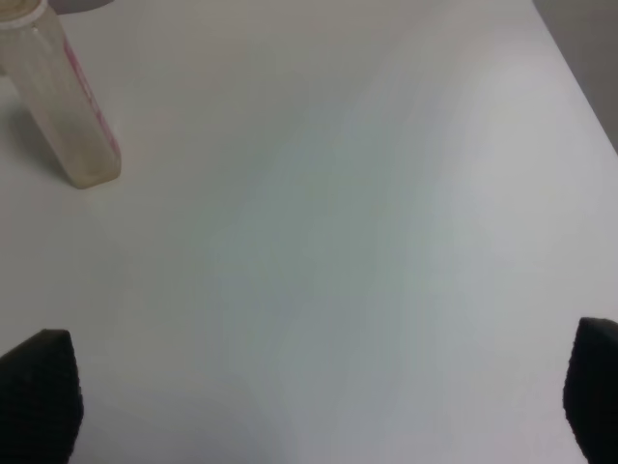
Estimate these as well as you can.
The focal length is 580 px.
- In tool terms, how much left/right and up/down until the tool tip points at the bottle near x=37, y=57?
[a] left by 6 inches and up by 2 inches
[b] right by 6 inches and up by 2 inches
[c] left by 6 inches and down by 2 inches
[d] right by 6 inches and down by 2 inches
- a
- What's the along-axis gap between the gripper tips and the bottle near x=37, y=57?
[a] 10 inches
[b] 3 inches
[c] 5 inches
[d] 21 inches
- a
